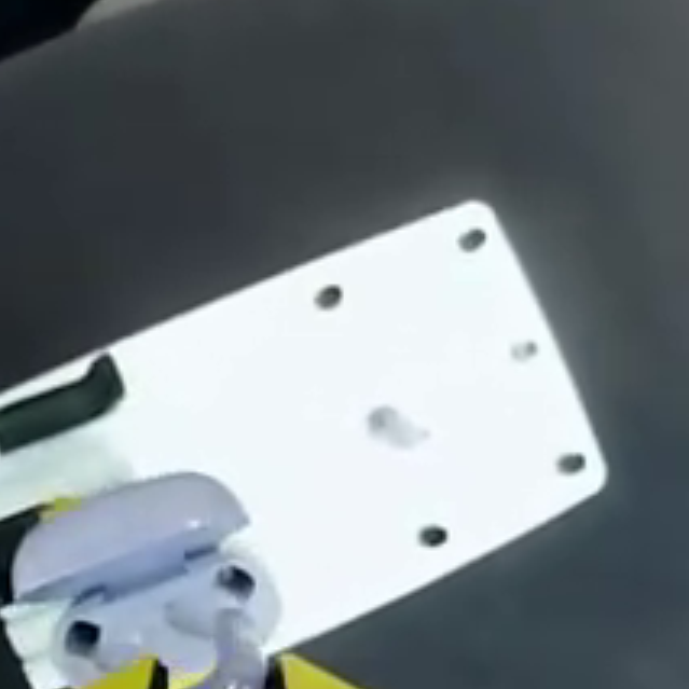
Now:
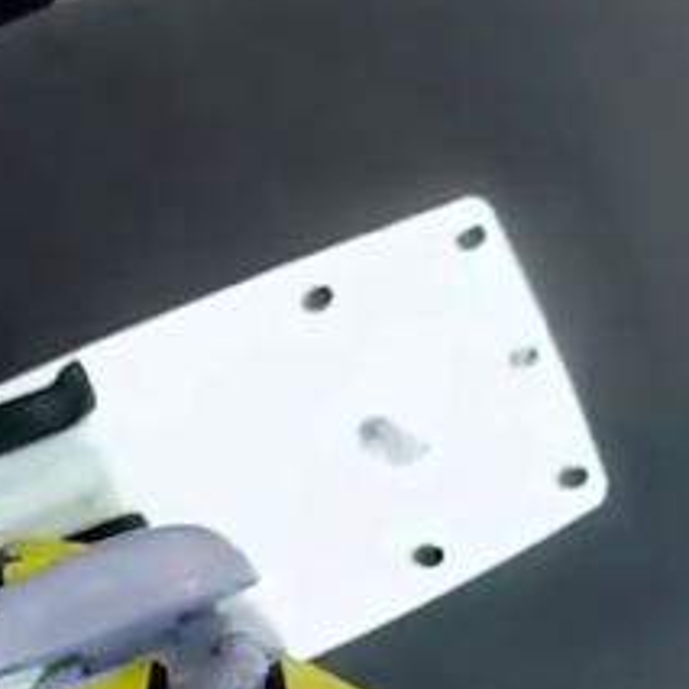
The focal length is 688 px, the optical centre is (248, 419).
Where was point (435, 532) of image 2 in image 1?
[439, 514]
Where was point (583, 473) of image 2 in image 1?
[581, 460]
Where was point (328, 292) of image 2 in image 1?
[338, 291]
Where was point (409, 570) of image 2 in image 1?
[415, 550]
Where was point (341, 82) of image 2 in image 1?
[350, 96]
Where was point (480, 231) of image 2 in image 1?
[480, 233]
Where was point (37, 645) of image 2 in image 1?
[60, 568]
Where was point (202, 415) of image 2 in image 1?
[221, 406]
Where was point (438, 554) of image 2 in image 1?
[442, 535]
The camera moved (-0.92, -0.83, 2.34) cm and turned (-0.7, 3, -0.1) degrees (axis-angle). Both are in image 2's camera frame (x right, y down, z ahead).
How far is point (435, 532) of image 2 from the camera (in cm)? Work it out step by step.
Same point in image 1: (439, 514)
Lens distortion: too large to triangulate
Estimated depth ≈ 28.7 cm
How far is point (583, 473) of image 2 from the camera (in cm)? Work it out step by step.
Same point in image 1: (581, 460)
Lens distortion: too large to triangulate
Estimated depth ≈ 29.4 cm
